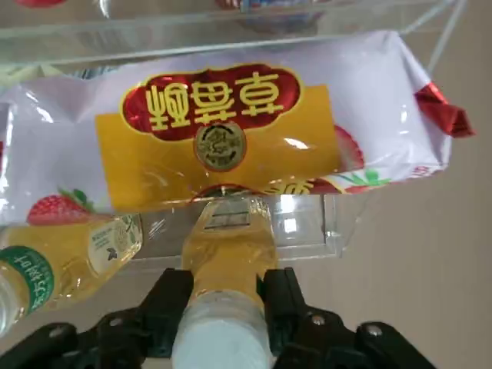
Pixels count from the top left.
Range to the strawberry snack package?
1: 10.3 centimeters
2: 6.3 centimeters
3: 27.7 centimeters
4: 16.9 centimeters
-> 1
